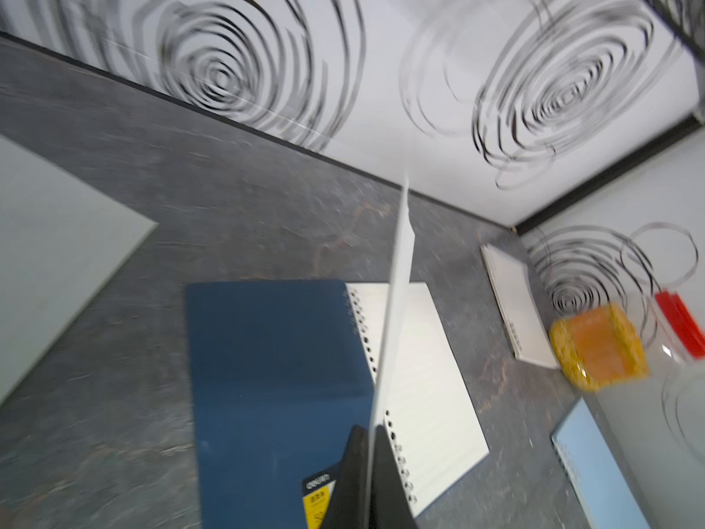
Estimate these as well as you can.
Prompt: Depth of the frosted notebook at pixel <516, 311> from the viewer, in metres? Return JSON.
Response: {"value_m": 0.528}

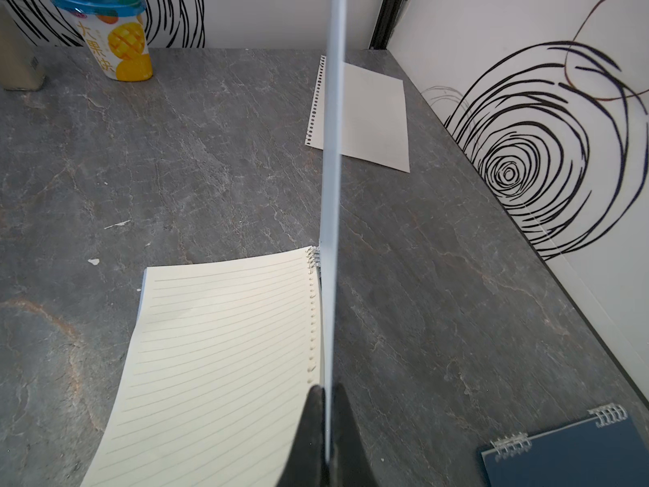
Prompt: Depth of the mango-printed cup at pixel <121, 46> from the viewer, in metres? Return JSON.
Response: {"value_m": 0.367}

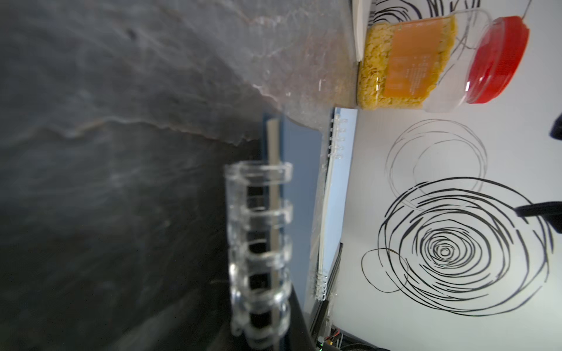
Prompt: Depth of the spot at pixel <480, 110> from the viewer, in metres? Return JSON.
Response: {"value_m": 0.411}

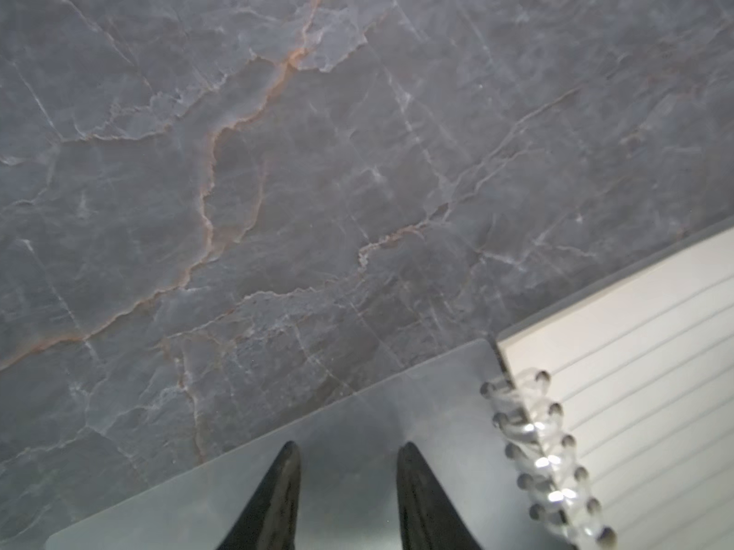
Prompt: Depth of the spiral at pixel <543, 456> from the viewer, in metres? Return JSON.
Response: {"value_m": 0.097}

